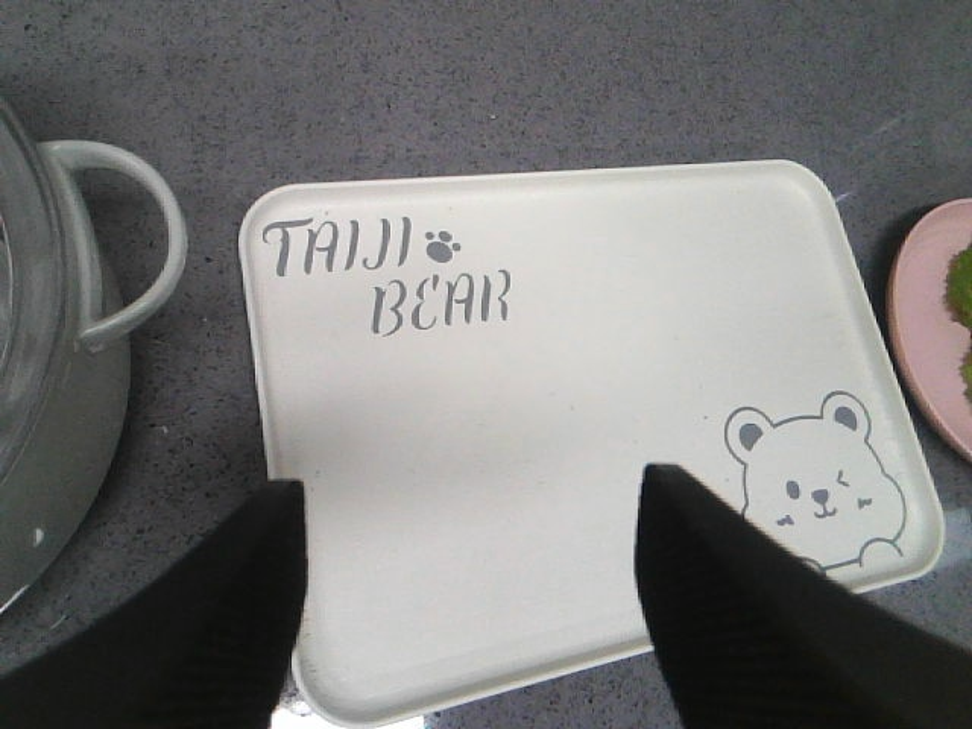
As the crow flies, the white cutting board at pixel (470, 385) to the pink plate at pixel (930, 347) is 12.2 in.
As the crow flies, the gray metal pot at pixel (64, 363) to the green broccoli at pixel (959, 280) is 20.8 in.
